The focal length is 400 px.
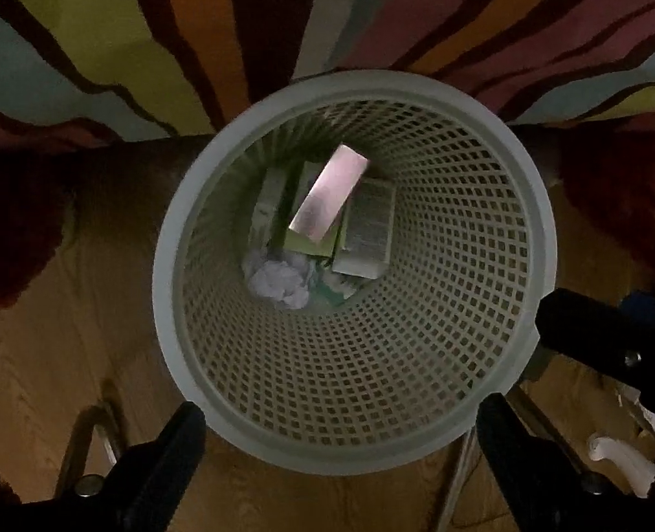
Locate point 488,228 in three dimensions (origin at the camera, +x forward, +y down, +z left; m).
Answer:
(0.273, -0.029, -0.117)

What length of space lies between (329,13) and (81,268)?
37.4cm

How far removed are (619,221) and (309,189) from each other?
0.27m

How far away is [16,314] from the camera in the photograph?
13.84 inches

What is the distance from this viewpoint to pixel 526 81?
0.17m

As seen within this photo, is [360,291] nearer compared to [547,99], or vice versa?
[547,99]

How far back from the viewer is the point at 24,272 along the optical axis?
21.3 centimetres

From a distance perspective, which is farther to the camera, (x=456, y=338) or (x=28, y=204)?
(x=456, y=338)

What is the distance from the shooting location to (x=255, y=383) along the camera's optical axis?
0.26 metres

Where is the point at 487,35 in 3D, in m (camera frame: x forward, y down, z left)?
(0.126, -0.090, -0.060)

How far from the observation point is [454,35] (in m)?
0.13

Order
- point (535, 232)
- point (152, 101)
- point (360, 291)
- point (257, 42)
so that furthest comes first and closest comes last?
point (360, 291)
point (535, 232)
point (152, 101)
point (257, 42)

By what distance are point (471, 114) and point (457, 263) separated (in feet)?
0.51

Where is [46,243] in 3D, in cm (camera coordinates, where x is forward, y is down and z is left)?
(22.8, -2.1, 19.6)

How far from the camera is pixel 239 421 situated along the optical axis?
21.7 centimetres

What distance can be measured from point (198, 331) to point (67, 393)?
312 millimetres

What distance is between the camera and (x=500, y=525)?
2.007 feet

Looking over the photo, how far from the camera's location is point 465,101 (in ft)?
0.61

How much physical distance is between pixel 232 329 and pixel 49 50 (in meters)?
0.22

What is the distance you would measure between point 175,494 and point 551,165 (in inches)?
17.32

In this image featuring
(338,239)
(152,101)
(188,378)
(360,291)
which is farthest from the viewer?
(360,291)

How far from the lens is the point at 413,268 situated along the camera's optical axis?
37.1cm
